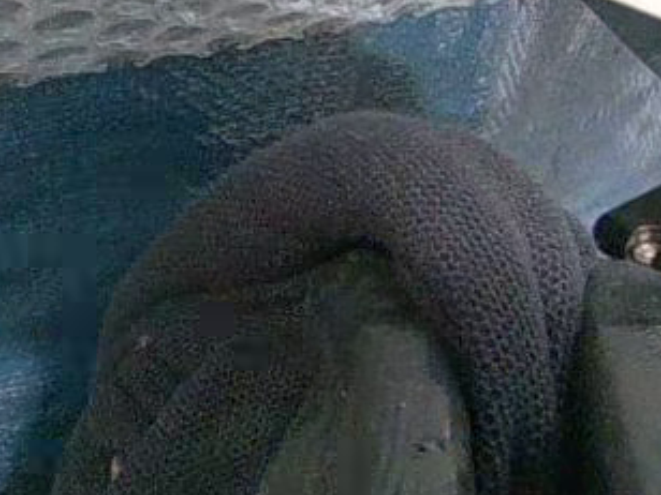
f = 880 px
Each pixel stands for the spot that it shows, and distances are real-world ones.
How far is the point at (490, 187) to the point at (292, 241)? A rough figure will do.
0.03 m
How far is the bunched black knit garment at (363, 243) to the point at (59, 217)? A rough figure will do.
0.10 m
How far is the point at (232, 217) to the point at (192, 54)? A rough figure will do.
0.04 m
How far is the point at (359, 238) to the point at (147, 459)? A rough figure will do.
0.04 m
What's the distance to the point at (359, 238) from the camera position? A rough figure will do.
0.09 m
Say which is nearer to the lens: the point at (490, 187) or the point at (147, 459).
the point at (490, 187)
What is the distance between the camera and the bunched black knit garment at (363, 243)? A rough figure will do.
0.09 m
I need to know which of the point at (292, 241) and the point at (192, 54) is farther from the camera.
the point at (192, 54)
